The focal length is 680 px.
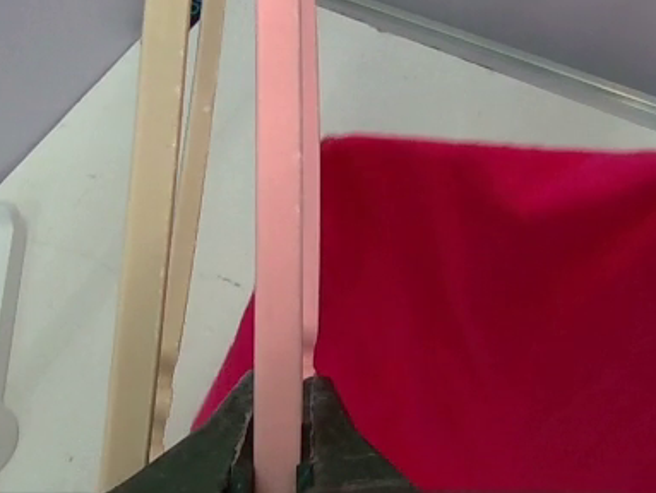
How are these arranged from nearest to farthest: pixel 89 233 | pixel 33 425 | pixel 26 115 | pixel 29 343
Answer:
pixel 33 425 → pixel 29 343 → pixel 89 233 → pixel 26 115

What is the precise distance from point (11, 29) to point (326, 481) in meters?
0.551

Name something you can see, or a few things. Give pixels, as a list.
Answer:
- pink hanger (276, 154)
- tan hanger (160, 154)

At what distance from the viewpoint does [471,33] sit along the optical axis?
25.82 inches

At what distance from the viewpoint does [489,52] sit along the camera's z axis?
2.034 ft

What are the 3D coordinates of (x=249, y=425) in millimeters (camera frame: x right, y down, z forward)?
(-13, 29, 107)

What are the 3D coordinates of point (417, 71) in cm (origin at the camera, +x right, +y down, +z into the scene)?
(7.6, -14.9, 59.6)

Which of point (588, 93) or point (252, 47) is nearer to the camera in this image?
point (588, 93)

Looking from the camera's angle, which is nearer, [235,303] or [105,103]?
[235,303]

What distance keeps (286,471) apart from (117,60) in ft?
2.006

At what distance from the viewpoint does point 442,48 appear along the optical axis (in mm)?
621

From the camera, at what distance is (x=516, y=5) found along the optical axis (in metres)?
0.614

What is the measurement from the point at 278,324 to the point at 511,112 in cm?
50.8

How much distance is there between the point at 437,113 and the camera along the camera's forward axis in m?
0.570

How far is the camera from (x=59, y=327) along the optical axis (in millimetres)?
496

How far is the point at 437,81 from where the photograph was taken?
0.588 metres

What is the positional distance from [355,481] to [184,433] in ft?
1.273

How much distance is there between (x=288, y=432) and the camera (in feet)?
0.313
